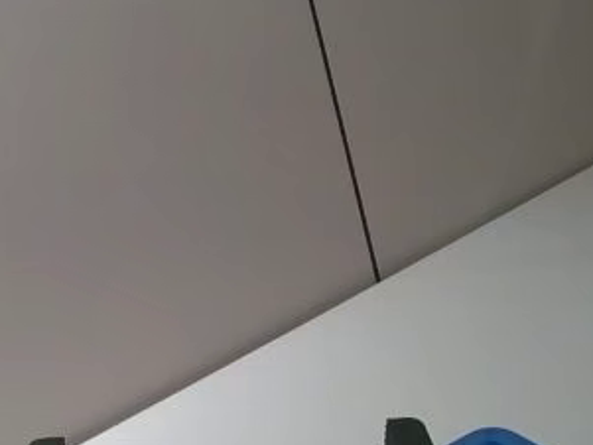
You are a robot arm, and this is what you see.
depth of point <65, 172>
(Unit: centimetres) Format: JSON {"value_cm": 50.9}
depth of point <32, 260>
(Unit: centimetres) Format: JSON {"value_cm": 50.7}
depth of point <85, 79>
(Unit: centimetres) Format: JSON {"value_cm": 50.5}
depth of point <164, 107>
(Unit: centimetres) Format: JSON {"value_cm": 54.3}
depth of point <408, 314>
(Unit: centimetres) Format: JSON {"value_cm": 61.0}
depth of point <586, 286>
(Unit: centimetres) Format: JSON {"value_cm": 59.7}
